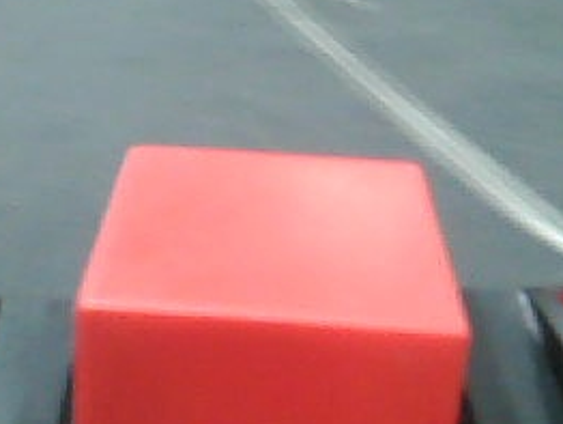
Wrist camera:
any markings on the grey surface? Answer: Yes, a pale line runs diagonally across it at the upper right.
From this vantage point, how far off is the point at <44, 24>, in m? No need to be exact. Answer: around 0.93 metres
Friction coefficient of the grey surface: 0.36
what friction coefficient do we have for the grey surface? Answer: The grey surface's friction coefficient is 0.36.
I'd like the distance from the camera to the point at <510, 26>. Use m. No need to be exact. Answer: around 0.92 metres
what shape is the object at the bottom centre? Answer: It's boxy, like a block with flat faces and slightly rounded edges.
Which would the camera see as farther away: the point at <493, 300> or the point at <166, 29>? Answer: the point at <166, 29>
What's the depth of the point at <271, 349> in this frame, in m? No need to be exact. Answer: around 0.09 metres
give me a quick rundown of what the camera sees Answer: A smooth red object fills the lower middle of the view, with dark parts partly visible on either side of it. Behind it is a grey surface crossed by a pale diagonal line. The image is a bit blurry.
